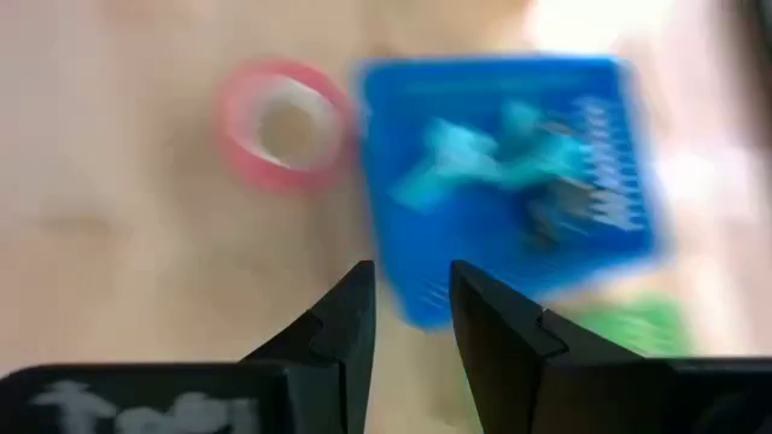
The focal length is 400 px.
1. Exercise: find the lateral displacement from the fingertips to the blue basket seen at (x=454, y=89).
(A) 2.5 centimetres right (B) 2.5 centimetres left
A
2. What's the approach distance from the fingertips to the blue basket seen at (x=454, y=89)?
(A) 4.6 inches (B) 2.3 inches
A
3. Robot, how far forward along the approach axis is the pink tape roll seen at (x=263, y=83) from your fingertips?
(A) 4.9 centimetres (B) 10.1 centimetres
B
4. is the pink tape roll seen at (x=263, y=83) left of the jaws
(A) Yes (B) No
A
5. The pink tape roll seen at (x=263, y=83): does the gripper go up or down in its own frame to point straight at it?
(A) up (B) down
A
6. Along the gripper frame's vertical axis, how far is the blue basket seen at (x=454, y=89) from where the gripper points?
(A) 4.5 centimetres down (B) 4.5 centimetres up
B
